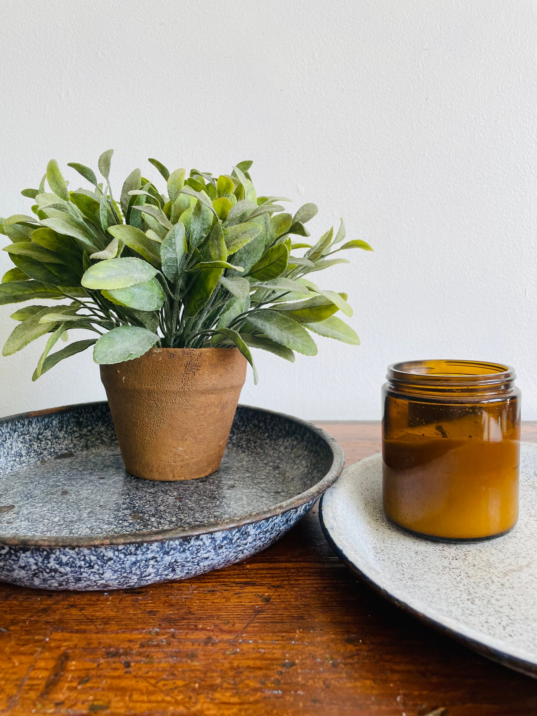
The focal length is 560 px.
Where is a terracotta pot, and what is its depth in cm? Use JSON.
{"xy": [175, 410], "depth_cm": 34.4}
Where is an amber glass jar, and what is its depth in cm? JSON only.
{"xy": [451, 447], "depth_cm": 28.7}
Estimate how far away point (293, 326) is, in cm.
32.6
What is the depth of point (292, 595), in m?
0.263
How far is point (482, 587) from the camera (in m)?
0.257
